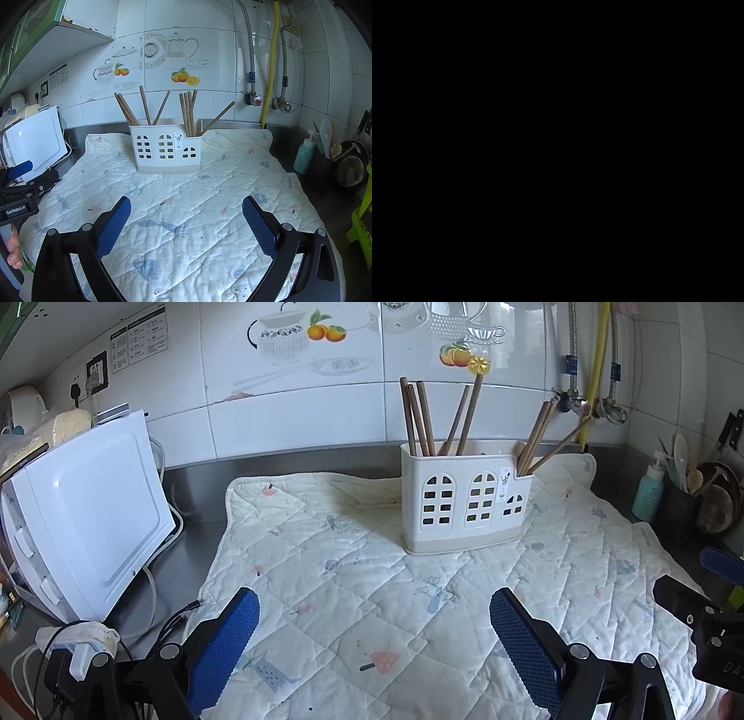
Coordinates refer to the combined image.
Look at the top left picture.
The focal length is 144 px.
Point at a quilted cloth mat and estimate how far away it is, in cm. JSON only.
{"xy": [186, 209], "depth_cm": 29.0}
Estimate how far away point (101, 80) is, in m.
0.446
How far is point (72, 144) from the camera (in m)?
0.574
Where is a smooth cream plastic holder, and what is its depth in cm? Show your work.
Pixel: (166, 148)
Opposite edges: (133, 149), (200, 149)
Apparent span = 200 - 133 = 67 px
Physical span ≈ 18.6 cm
Depth = focal length · physical span / apparent span = 144 · 18.6 / 67 = 40.0 cm
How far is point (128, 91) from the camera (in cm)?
47.5
